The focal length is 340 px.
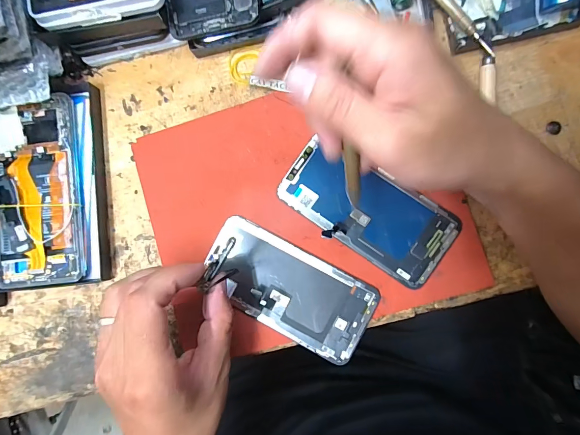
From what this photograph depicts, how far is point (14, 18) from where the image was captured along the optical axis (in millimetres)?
243

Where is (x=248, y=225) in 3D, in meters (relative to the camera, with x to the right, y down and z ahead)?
(-0.035, 0.006, 0.284)

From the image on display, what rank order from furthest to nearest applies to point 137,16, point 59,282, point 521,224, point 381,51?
point 59,282 → point 137,16 → point 521,224 → point 381,51

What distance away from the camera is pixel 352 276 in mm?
274

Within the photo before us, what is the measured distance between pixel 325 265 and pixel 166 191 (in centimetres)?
15.0

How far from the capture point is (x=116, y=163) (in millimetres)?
307

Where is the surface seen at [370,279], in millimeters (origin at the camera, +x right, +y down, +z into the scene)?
(65, 50, 272)

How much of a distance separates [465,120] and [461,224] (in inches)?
5.28

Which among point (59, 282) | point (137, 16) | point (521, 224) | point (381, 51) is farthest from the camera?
point (59, 282)

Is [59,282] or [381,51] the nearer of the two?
[381,51]

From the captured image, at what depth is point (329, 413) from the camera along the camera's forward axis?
1.166ft

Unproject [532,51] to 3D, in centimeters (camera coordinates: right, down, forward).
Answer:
(19.7, -13.5, 27.3)

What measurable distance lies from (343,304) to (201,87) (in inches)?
8.80

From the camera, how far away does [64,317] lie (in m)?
0.302

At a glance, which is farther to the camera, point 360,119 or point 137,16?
point 137,16

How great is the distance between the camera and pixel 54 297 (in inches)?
11.98

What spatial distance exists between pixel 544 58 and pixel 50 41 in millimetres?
401

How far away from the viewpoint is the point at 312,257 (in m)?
0.279

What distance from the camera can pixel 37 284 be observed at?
0.287 metres

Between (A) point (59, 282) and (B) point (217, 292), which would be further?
(A) point (59, 282)

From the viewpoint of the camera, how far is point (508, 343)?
2.188 feet

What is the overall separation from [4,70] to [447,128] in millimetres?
327

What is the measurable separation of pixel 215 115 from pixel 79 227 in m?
0.151
